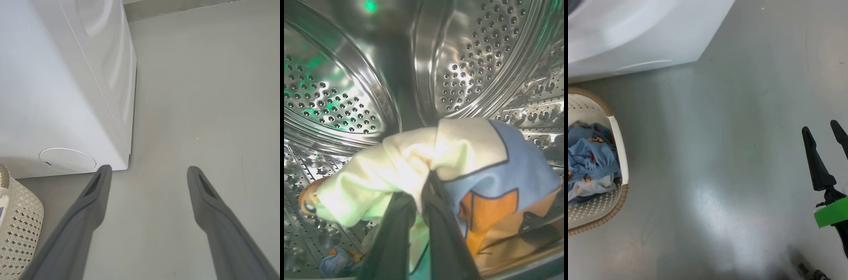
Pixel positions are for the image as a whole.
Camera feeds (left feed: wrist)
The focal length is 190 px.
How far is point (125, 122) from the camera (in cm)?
41.0
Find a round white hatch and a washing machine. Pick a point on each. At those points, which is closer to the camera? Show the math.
Round white hatch: pixel (67, 160), depth ≈ 36.6 cm
Washing machine: pixel (11, 85), depth ≈ 21.8 cm
Compare the depths: 21.8 < 36.6
Answer: washing machine
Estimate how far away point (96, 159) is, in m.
0.364
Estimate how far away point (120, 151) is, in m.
0.361
